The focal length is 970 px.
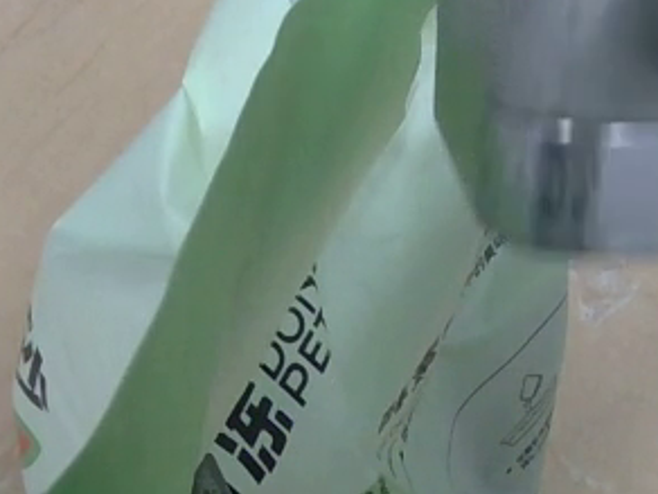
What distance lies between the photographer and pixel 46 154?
0.460 m

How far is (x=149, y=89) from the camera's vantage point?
480 millimetres

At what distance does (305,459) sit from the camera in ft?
0.554

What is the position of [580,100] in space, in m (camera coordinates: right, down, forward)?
(0.014, -0.008, 0.059)

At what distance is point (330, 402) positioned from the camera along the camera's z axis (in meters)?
0.174

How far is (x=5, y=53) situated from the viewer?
0.487 meters

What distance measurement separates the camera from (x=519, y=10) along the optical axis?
0.060 meters

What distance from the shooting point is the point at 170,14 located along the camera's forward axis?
0.501 metres

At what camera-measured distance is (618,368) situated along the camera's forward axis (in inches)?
16.57

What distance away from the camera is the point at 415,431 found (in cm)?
20.7

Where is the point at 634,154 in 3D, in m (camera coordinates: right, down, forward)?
(0.017, -0.005, 0.059)
